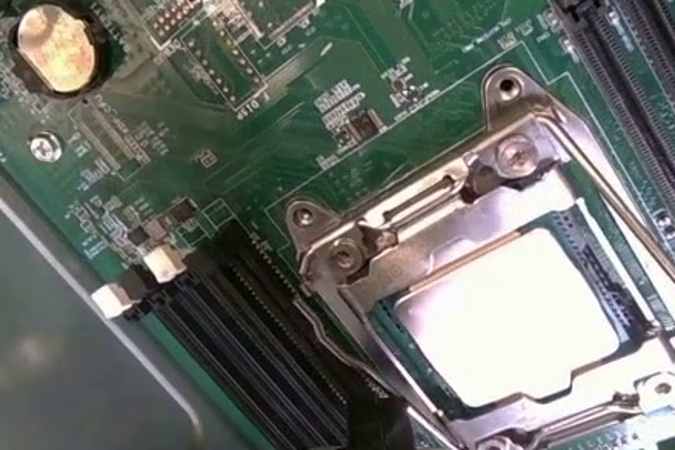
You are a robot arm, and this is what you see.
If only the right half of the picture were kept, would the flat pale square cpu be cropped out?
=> No.
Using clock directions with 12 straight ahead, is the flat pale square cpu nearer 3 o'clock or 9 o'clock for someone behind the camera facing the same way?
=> 3 o'clock.
